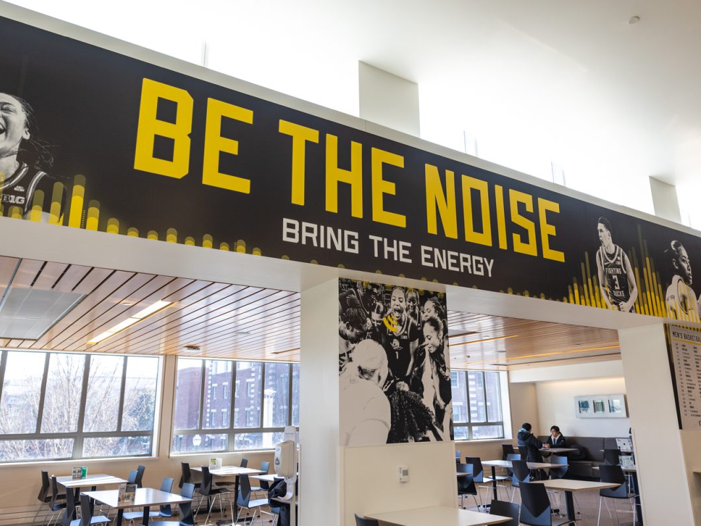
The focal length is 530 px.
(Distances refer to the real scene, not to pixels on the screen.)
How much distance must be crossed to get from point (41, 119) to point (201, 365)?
27.6 feet

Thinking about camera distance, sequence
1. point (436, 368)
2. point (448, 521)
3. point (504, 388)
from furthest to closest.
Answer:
1. point (504, 388)
2. point (436, 368)
3. point (448, 521)

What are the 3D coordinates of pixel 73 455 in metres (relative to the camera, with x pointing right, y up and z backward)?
(-4.69, -3.26, -8.91)

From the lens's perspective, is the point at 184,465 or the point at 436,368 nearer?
the point at 436,368

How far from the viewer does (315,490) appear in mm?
3837

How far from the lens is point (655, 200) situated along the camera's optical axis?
6876 mm

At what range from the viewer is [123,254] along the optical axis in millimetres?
3115

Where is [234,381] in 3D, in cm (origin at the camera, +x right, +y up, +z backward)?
(-237, -243, -1081)

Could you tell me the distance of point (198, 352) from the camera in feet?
30.4

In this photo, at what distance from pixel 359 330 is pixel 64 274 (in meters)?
2.31

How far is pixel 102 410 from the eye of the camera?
9.38 m

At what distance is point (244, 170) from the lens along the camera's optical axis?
3.26 meters

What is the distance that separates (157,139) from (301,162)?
0.94 metres

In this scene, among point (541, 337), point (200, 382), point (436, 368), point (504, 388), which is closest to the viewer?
point (436, 368)

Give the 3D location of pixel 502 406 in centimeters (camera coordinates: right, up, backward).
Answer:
(414, -392, -1442)

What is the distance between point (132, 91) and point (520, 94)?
3.53 metres

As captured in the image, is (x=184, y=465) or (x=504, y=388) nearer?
(x=184, y=465)

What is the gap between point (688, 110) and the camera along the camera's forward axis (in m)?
5.35

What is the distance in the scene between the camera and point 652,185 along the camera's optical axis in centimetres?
690

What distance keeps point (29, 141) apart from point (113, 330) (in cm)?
450

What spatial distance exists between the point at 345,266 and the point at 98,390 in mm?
7701

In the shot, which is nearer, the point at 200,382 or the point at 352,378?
the point at 352,378

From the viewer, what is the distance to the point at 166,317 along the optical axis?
226 inches
